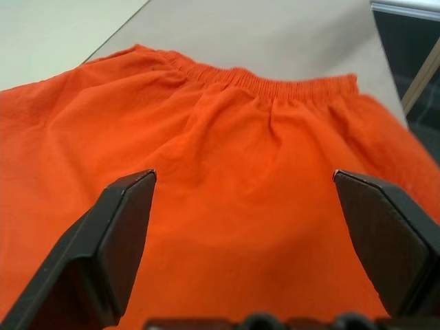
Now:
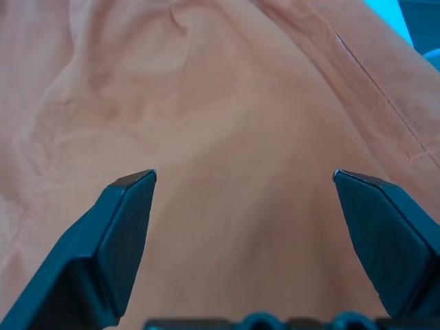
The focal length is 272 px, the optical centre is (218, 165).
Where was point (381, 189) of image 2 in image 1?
on the gripper
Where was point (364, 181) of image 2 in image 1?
on the gripper
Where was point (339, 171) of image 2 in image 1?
on the gripper
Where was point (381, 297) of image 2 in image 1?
on the gripper
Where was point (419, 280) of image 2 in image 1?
on the gripper
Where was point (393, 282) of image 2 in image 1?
on the gripper
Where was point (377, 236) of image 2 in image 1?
on the gripper
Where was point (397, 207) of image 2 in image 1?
on the gripper
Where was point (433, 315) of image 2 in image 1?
on the gripper
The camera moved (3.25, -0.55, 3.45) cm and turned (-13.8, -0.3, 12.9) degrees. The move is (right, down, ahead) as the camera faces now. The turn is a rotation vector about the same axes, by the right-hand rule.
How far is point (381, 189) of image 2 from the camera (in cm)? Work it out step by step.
Match in image 1: it moves with the camera, so can't triangulate
Estimated depth ≈ 7.6 cm
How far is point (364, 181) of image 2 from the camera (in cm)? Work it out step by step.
Match in image 1: it moves with the camera, so can't triangulate
Estimated depth ≈ 8.4 cm
